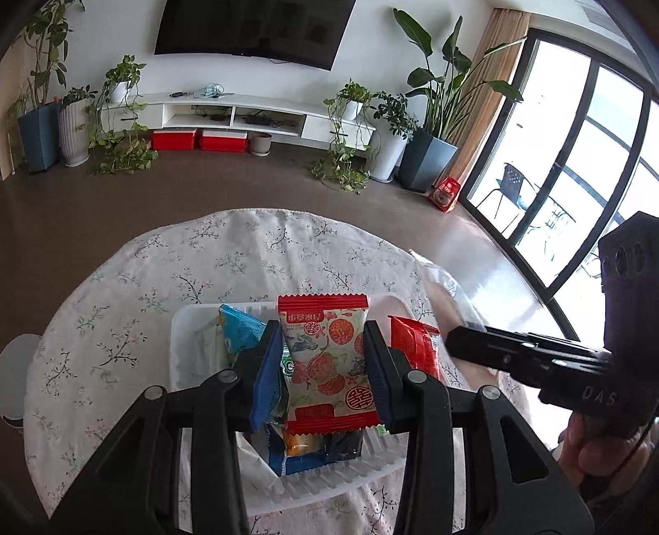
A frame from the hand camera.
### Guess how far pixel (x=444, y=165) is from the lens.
Approx. 1984 mm

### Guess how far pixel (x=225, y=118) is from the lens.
Approx. 1569 mm

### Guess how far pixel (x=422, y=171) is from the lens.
Approx. 1978 mm

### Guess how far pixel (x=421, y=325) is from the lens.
Approx. 270 mm

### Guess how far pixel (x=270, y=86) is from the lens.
Approx. 1589 mm

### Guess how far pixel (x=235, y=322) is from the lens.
Approx. 205 mm

